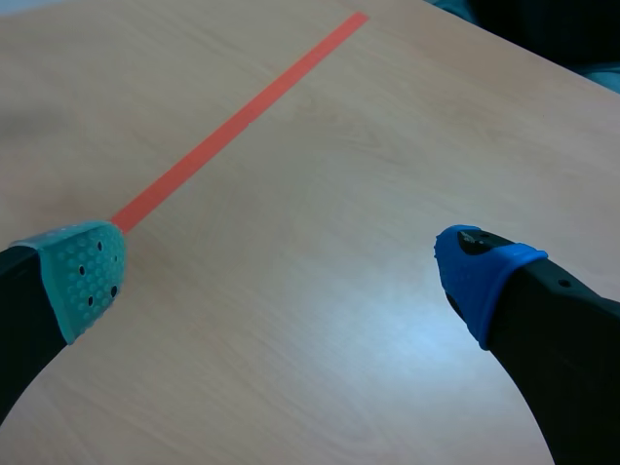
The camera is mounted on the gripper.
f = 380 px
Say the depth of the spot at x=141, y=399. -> It's about 25.5 cm away.
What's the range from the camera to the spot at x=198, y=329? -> Roughly 28.1 cm from the viewpoint.
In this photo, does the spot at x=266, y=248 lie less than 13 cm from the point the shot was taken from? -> no
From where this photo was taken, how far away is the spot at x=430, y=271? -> Its depth is about 32.5 cm.
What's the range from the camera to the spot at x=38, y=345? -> The spot at x=38, y=345 sits about 8.8 cm away.
